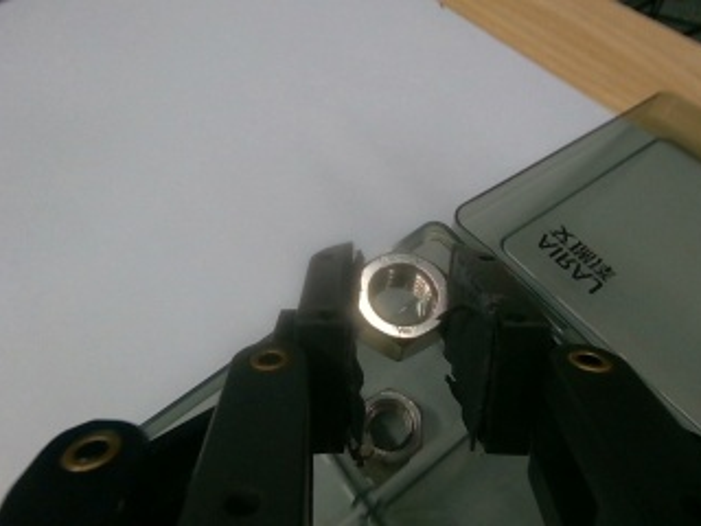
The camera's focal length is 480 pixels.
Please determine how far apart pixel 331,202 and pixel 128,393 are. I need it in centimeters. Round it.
Close to 11 centimeters.

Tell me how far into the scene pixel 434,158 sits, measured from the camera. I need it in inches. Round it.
8 inches or so.

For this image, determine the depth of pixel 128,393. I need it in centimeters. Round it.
Roughly 17 centimeters.

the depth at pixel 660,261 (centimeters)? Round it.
Estimated at 17 centimeters.

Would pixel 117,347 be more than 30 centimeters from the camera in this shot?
No

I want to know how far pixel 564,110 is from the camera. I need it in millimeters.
Approximately 217 millimeters.

